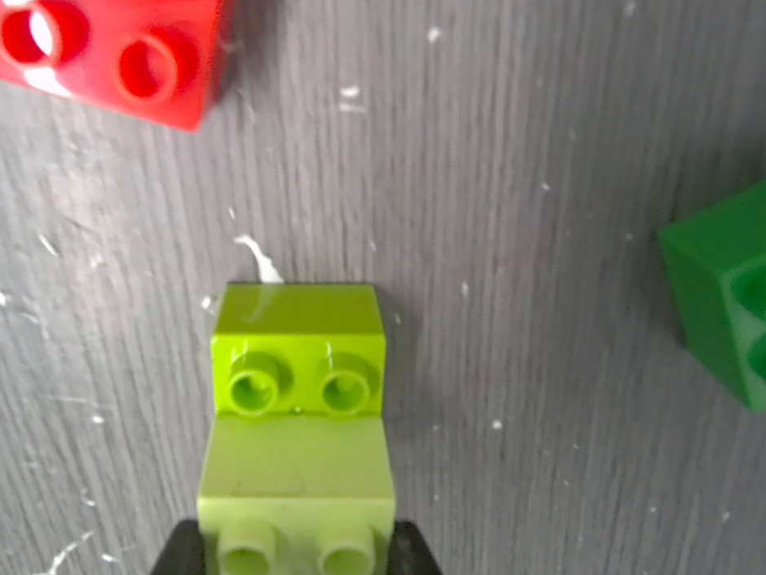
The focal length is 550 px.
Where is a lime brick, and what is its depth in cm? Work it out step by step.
Location: (299, 346)
Endpoints: (212, 350), (385, 350)
Size in pixels = 385 - 212 = 173 px
Actual size ≈ 3.1 cm
Depth = focal length × actual size / size in pixels = 550 × 3.1 / 173 = 9.9 cm
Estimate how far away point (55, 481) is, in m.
0.133
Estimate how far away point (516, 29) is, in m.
0.094
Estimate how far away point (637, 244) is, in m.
0.109
